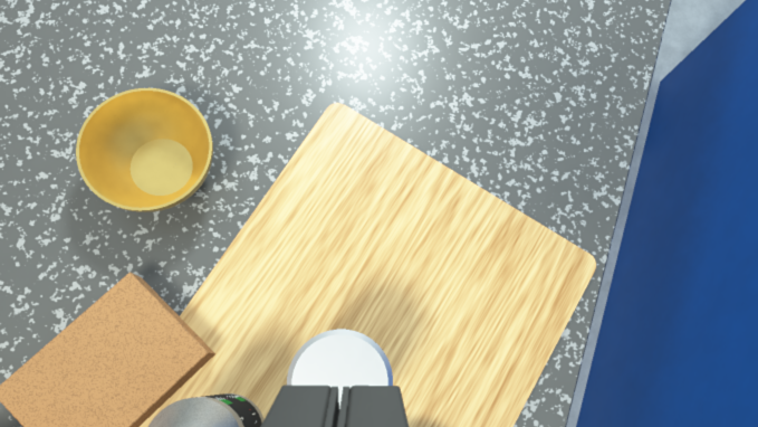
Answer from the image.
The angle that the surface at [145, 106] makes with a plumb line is 27°.
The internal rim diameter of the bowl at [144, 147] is 4.2 inches.
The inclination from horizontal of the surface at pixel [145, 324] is 0°.
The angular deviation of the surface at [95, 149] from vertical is 26°.
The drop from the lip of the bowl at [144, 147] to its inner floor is 1.7 inches.
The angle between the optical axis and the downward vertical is 17°.
